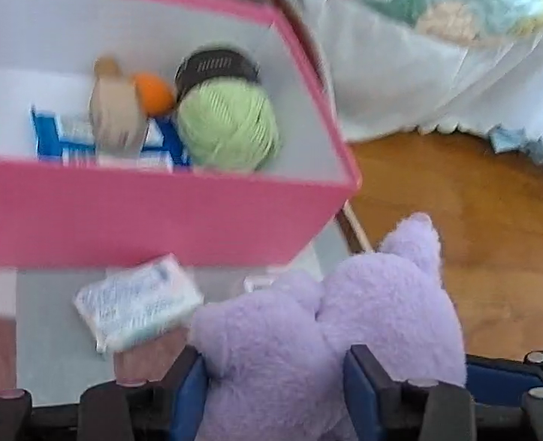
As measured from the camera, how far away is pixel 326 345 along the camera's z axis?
0.155 metres

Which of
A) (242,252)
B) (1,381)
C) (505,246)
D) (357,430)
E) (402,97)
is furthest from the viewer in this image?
(505,246)

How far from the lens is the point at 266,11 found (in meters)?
0.485

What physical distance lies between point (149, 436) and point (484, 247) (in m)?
0.615

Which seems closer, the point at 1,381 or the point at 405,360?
the point at 405,360

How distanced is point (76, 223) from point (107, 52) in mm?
208

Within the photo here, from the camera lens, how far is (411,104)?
0.592 m

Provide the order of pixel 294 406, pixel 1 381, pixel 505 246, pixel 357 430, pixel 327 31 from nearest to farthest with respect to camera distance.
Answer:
pixel 357 430
pixel 294 406
pixel 1 381
pixel 327 31
pixel 505 246

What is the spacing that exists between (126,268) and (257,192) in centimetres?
11.3

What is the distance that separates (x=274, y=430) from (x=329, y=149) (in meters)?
0.307

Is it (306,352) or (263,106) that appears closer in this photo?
(306,352)

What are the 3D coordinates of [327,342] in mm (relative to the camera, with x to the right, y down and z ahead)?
(16, 35, 156)

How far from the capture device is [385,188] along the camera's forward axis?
61.6cm

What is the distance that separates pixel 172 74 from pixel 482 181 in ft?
1.504

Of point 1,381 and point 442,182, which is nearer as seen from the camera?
point 1,381

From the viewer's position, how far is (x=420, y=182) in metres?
0.656

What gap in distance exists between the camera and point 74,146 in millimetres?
404

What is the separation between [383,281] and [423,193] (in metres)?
0.499

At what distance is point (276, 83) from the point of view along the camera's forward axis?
491mm

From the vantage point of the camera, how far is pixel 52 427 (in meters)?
0.089

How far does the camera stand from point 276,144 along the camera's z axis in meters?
0.471

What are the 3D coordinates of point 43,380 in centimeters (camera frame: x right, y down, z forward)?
(-14.0, 9.8, 31.5)

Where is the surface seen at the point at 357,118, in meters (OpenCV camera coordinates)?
(0.095, -0.113, 0.608)
